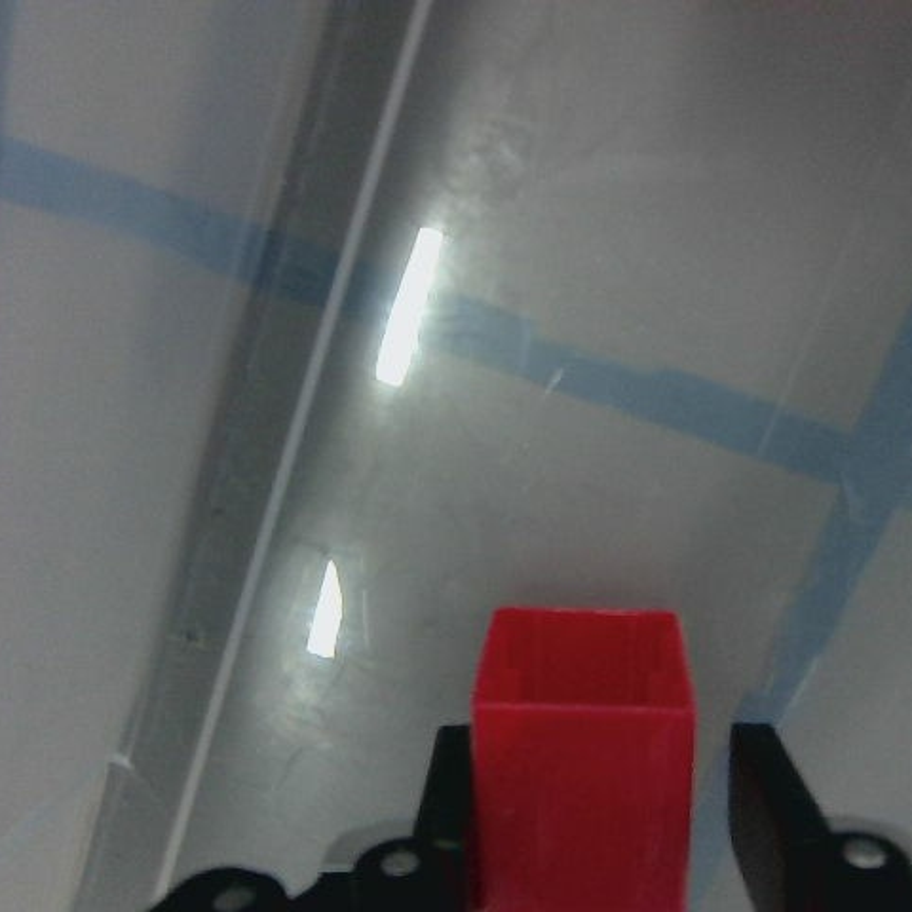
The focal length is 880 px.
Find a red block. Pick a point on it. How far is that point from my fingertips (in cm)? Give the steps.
Where the fingertips would meet: at (603, 775), depth ~ 16.0 cm
Red block: at (582, 707), depth ~ 11.9 cm
Forward = object depth - fingertip depth = 11.9 - 16.0 = -4.1 cm
Right of the fingertips ~ -0.6 cm
Down from the fingertips ~ -2.4 cm
Total distance = sqrt(forward**2 + right**2 + down**2) = sqrt((-4.1)**2 + (-0.6)**2 + (-2.4)**2) = 4.8 cm
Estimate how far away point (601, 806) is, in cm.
12.2
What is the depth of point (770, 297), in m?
0.138
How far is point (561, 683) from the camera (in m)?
0.130
